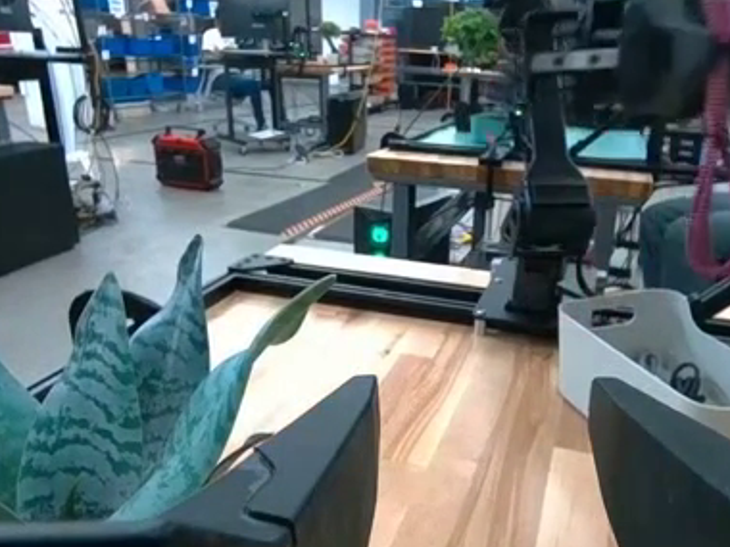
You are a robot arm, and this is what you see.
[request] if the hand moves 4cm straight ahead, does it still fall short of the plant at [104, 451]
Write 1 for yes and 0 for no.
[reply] 1
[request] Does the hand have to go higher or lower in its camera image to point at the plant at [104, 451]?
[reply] Down
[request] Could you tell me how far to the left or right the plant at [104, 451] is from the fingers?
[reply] Left by 13.5cm
